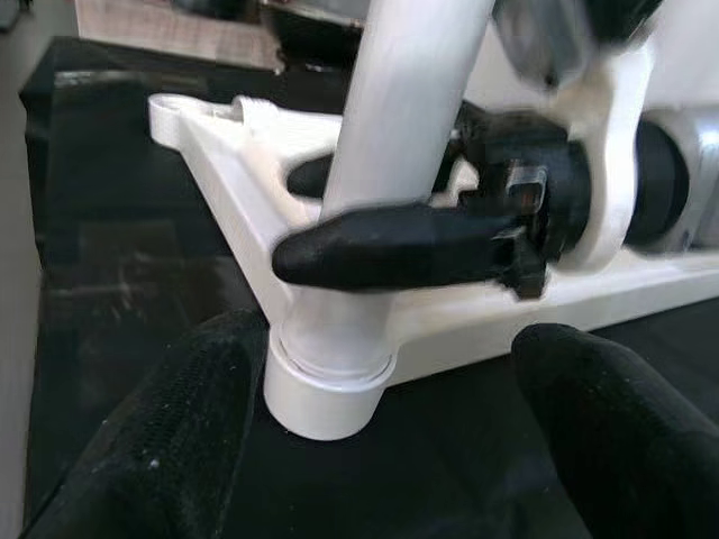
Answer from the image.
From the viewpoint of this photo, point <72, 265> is twenty-three centimetres away.
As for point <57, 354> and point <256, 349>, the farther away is point <57, 354>.
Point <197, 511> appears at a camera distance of six centimetres.
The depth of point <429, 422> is twenty centimetres.
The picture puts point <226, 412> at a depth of seven centimetres.
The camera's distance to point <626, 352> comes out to eight centimetres.
